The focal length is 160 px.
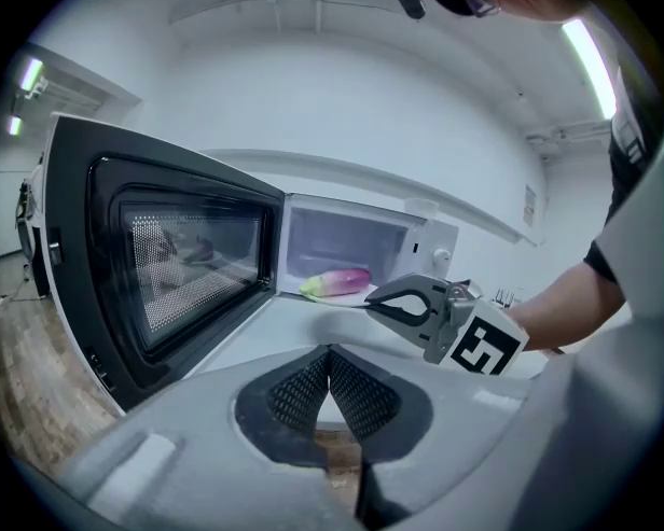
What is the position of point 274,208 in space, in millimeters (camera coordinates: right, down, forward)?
(-112, -111, 297)

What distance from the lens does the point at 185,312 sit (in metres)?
0.150

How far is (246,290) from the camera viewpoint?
0.277 meters

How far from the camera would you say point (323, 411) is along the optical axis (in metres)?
0.153

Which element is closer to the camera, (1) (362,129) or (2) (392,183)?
(1) (362,129)

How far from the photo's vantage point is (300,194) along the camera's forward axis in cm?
34.1

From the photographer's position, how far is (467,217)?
4.877 ft

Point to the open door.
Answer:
[171,263]

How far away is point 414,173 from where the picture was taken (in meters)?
1.255

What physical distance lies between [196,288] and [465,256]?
88.91 inches

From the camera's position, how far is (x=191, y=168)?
10.9cm

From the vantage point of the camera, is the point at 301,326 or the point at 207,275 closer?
the point at 207,275

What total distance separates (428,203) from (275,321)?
0.463 metres

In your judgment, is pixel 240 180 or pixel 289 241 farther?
pixel 289 241

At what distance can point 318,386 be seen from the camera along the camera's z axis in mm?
86

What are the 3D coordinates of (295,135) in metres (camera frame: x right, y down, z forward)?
(-0.295, -1.073, 1.114)

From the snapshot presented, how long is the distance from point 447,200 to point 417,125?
80.4 cm

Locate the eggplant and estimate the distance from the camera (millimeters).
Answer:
(336,282), 240 millimeters

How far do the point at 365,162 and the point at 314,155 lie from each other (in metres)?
0.429
